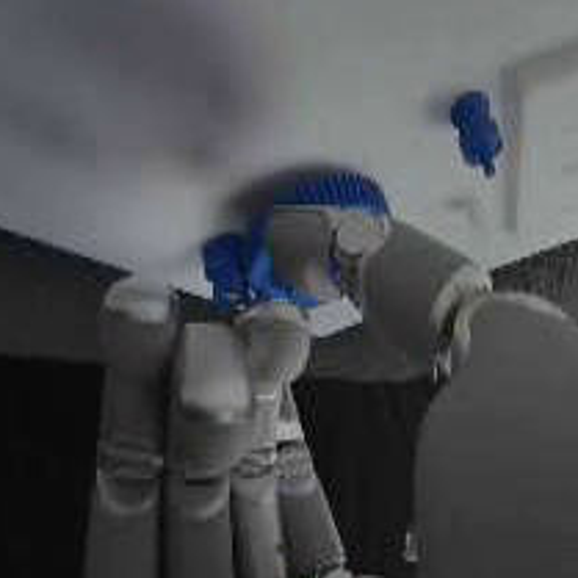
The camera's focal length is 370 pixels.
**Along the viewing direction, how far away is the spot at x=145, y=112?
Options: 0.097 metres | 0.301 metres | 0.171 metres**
0.097 metres

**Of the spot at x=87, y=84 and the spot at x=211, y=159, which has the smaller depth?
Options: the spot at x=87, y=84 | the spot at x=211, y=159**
the spot at x=87, y=84

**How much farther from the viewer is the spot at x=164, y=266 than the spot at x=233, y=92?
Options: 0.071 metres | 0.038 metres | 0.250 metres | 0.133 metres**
0.071 metres

